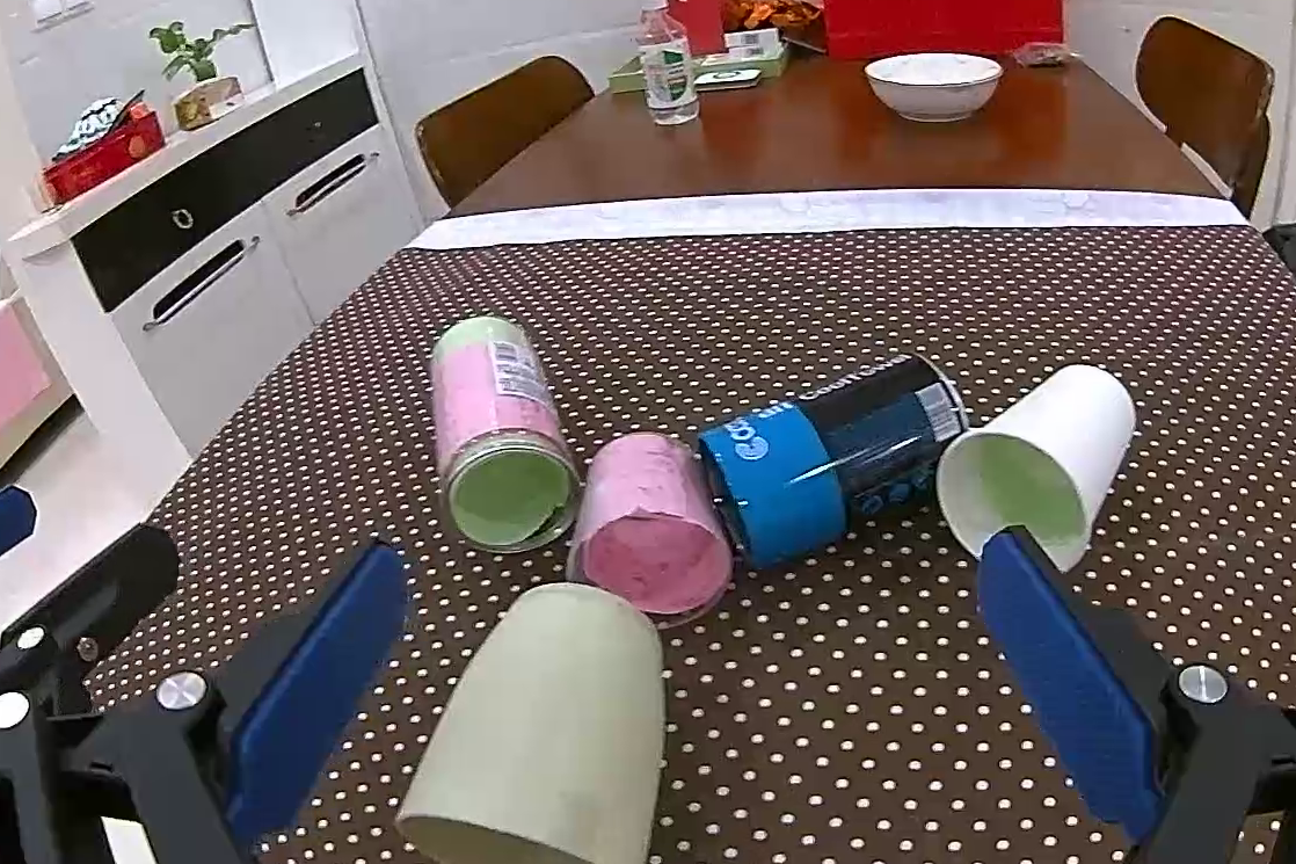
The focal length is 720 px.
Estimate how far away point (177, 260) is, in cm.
106.3
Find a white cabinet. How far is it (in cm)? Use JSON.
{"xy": [225, 271], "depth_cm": 117.5}
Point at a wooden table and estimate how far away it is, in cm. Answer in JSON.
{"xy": [863, 132], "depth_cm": 78.7}
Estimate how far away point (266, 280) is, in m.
1.28
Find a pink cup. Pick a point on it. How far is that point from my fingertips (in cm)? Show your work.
Where the fingertips would meet: at (697, 535), depth: about 12.9 cm
Pink cup: at (654, 527), depth: about 27.6 cm
Ahead = object depth - fingertip depth = 27.6 - 12.9 = 14.7 cm
Right of the fingertips: about -1.6 cm
Down from the fingertips: about 3.8 cm
Distance = sqrt(ahead^2 + right^2 + down^2) = sqrt(14.7^2 + (-1.6)^2 + 3.8^2) = 15.3 cm
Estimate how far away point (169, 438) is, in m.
1.07
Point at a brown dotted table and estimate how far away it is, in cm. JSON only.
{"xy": [920, 724], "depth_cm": 23.6}
